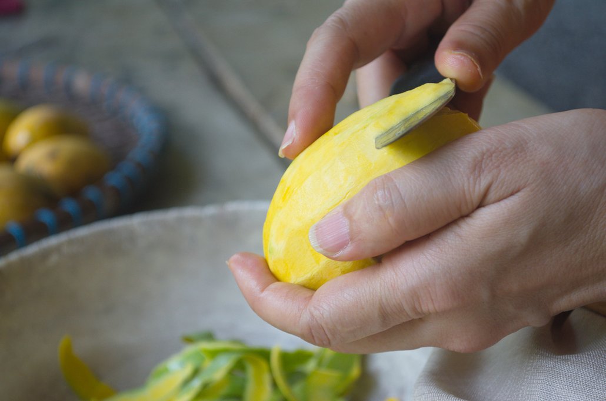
### Where along the depth axis is the peeled yellow mango at pixel (346, 178), counting from the camera (inches)?
12.7 in

